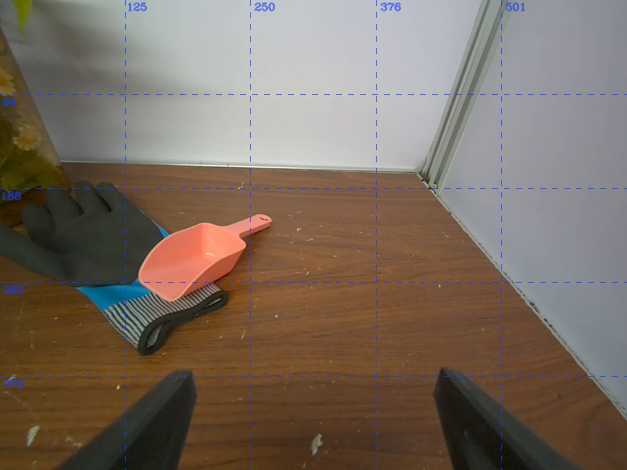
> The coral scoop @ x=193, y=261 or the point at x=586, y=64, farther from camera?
The point at x=586, y=64.
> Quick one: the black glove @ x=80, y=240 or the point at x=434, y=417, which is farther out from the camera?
The black glove @ x=80, y=240.
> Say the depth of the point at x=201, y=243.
25.7 centimeters.
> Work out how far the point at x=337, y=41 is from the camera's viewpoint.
37.9 centimeters.
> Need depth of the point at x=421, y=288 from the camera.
28.3 centimeters.
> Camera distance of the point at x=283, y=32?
36.5 centimeters.
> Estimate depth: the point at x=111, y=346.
19.8 centimeters.
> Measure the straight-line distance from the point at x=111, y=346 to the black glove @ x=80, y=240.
12.4 centimeters.
